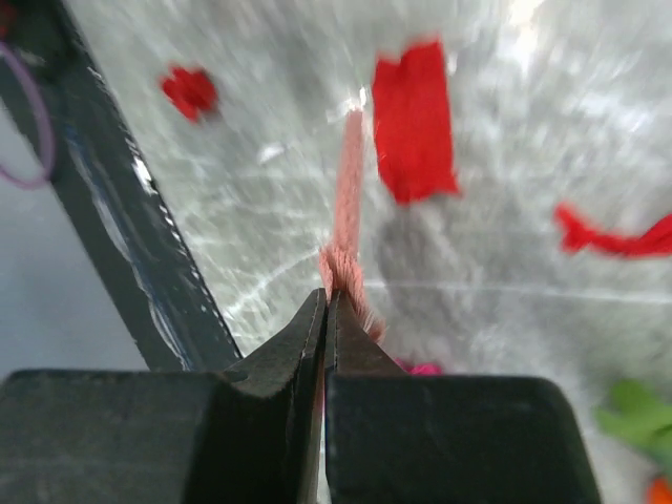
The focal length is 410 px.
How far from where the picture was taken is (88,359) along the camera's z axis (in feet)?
1.491

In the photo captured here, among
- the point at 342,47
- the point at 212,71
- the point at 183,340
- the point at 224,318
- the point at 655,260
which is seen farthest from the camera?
the point at 183,340

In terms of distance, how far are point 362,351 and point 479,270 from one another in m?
0.203

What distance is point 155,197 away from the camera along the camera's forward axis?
0.358 m

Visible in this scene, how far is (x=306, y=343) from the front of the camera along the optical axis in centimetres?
9.2

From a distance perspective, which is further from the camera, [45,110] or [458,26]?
[45,110]

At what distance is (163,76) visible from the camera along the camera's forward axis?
32.4 centimetres

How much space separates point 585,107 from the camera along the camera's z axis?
226mm

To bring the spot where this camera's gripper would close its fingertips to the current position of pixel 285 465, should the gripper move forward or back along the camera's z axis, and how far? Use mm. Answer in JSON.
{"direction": "back", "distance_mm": 88}

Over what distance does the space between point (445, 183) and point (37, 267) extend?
44.3cm

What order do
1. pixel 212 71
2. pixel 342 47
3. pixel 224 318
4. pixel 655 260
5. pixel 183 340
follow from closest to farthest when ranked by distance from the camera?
pixel 655 260
pixel 342 47
pixel 212 71
pixel 224 318
pixel 183 340

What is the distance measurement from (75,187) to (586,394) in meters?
0.459

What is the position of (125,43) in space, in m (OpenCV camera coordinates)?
(-0.176, -0.166, 0.330)

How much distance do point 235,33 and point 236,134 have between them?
0.070 metres

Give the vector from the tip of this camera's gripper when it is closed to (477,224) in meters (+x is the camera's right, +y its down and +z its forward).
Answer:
(0.091, -0.035, 0.115)

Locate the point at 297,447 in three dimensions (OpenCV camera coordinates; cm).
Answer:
(-0.7, 3.0, 6.2)

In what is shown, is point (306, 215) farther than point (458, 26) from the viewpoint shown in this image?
Yes

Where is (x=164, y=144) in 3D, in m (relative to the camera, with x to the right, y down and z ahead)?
(-0.149, -0.088, 0.341)

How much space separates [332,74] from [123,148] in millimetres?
205

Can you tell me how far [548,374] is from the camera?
0.273 metres

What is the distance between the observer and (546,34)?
224 millimetres

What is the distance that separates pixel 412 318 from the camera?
299 millimetres

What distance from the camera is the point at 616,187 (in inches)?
9.08

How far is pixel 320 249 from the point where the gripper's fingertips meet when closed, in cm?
16.3

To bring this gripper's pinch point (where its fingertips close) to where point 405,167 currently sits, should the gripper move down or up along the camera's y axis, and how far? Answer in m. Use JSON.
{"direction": "up", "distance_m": 0.071}

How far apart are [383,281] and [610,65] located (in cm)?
18.5

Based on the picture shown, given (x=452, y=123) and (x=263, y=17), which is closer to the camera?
(x=452, y=123)
